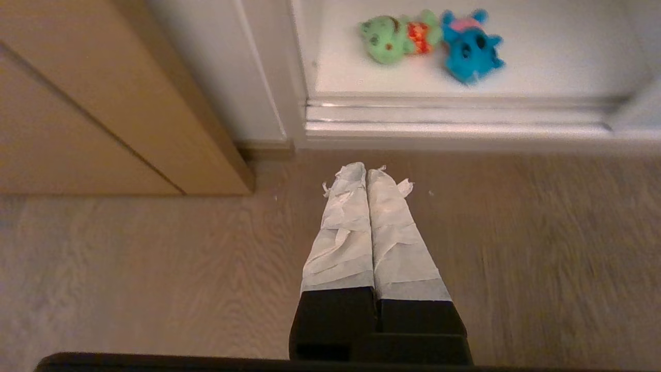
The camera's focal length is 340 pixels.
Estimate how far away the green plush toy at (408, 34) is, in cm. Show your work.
True span ≈ 16.9 cm
Endpoints: (365, 44), (440, 28)
Apparent span = √((440 − 365)² + (44 − 28)²) = 77 px
Distance from the camera = focal length × true span / apparent span = 340 × 16.9 / 77 = 74.6 cm
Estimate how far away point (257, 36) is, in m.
0.487
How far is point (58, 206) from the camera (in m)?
0.781
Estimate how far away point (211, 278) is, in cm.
69.2
